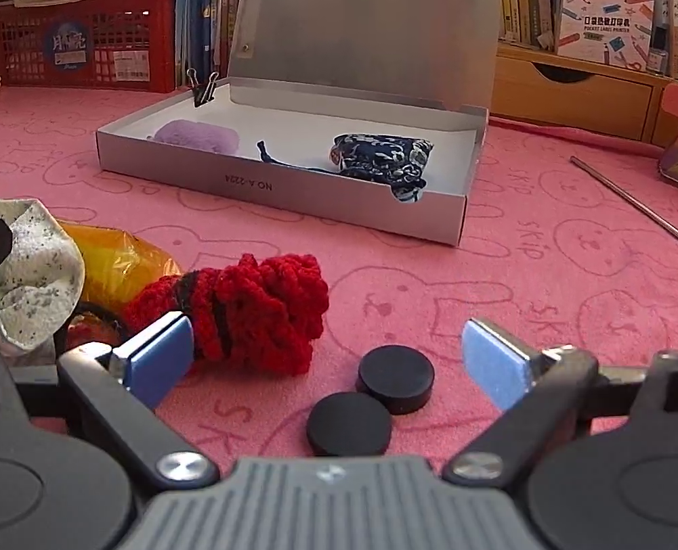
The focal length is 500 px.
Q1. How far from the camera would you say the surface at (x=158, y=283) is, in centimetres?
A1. The camera is 20.4 centimetres from the surface at (x=158, y=283).

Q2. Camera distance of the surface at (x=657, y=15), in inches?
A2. The depth is 17.8 inches.

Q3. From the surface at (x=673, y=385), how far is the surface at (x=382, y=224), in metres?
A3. 0.255 metres or so.

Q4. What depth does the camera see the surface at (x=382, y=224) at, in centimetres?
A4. The depth is 32.3 centimetres.

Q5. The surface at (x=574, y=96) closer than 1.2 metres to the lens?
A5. Yes.

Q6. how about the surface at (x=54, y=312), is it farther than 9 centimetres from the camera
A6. Yes.

